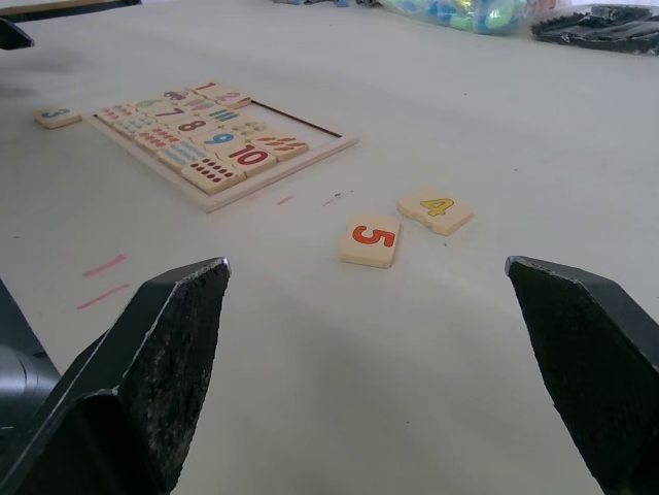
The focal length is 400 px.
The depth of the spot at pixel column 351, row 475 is 11.6 cm.
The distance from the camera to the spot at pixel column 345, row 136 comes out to 29.5 cm.
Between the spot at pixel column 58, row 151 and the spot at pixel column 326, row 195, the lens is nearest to the spot at pixel column 326, row 195.
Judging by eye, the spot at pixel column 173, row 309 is 7.0 cm from the camera.
